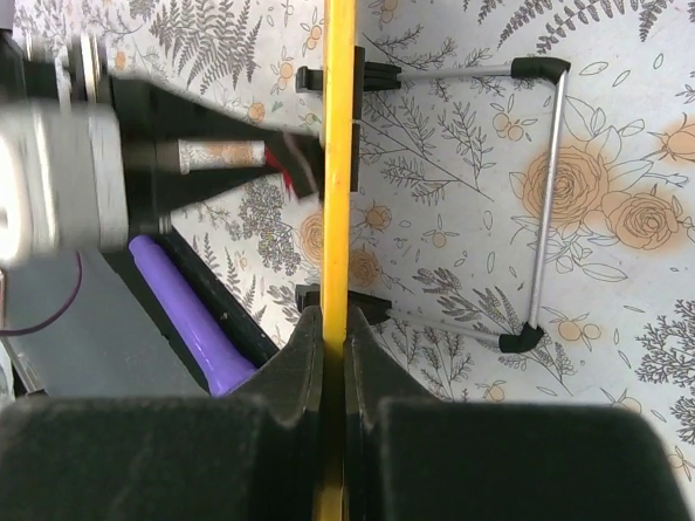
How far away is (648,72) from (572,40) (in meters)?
0.039

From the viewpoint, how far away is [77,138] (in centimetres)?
13.2

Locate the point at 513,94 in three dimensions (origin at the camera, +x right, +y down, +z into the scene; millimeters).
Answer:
(89, -90, 248)

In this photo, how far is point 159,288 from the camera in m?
0.450

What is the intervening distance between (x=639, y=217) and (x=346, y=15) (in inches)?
7.50

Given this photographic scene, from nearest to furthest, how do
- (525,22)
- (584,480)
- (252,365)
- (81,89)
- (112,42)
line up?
(584,480) < (81,89) < (525,22) < (252,365) < (112,42)

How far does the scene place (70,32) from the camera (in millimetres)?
537

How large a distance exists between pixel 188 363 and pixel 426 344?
28.9 cm

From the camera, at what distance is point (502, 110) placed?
0.828 feet

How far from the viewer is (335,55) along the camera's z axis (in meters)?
0.100

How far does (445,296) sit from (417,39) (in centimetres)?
15.8

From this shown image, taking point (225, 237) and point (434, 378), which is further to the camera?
point (225, 237)

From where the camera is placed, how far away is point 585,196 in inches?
9.23

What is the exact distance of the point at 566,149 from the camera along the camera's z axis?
23.6 centimetres

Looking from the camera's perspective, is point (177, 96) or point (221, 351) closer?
point (177, 96)

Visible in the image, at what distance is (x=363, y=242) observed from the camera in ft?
1.057

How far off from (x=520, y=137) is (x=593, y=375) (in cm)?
13.3

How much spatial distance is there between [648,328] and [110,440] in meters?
0.256

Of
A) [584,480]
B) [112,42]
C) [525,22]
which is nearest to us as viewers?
[584,480]

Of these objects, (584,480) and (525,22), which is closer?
(584,480)

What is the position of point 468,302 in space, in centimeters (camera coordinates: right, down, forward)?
(7.4, 2.6, 28.2)

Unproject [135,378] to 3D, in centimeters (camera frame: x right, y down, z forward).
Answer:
(-26.6, 14.8, 57.0)

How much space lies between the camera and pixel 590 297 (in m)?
0.241
